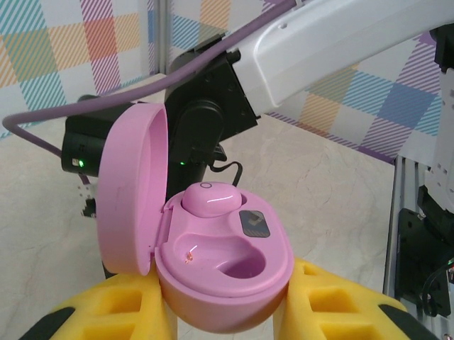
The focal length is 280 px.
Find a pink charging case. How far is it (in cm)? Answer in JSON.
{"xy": [216, 241], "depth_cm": 8.3}
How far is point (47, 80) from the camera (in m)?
0.60
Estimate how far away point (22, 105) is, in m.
0.57
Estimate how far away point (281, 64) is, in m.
0.19
